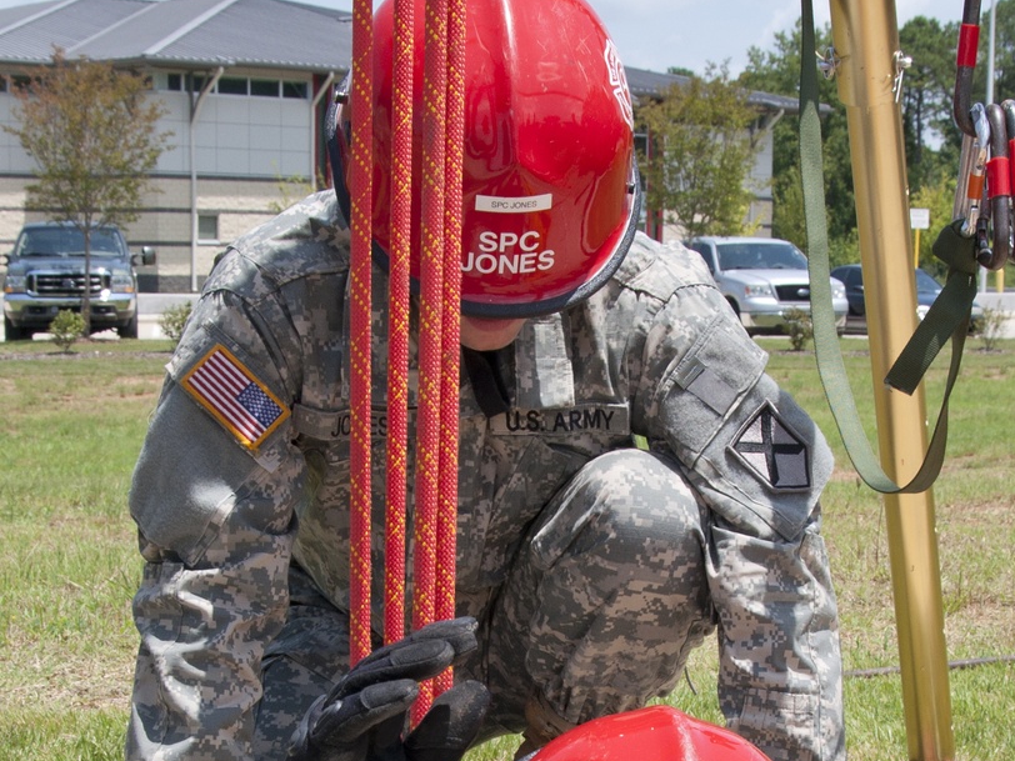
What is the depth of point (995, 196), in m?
2.64
